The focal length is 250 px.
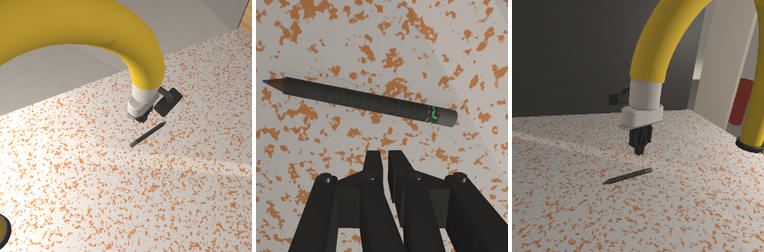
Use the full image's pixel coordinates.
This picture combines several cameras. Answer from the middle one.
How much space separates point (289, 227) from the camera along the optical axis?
0.711 ft

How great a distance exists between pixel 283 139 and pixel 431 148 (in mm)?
115

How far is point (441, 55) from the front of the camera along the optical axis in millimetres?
176

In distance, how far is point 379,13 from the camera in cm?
16.6

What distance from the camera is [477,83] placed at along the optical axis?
184 millimetres

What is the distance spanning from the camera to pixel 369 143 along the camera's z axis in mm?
195

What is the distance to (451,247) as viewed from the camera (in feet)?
0.754

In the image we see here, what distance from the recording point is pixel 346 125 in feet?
0.620

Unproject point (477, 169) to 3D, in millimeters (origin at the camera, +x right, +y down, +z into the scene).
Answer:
(74, 34, 206)

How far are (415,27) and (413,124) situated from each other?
6.8 centimetres

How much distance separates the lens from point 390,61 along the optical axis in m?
0.176

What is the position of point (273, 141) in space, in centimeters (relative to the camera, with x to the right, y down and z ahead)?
(-8.6, 1.2, 19.0)

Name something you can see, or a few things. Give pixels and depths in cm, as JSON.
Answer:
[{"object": "marker", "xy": [364, 100], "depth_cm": 17.1}]
